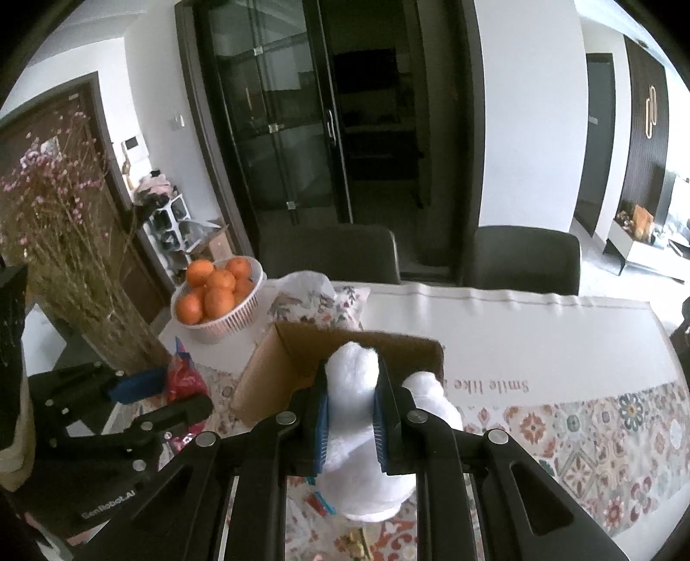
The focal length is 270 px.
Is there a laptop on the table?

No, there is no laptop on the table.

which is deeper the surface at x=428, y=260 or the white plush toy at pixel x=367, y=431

surface at x=428, y=260

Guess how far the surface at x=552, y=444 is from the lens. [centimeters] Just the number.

29

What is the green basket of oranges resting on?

The basket holding the oranges is white, not green, and it is resting on the table.

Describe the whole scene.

Black robot grippers reach over a dining table with a patterned cloth, and the one in the middle is holding something white and fluffy near an open cardboard box. A basket of orange fruit and a bunch of dried-looking branches with pink blossoms are on the left. Behind the table are dark chairs, a glass sliding door and another room on the right.

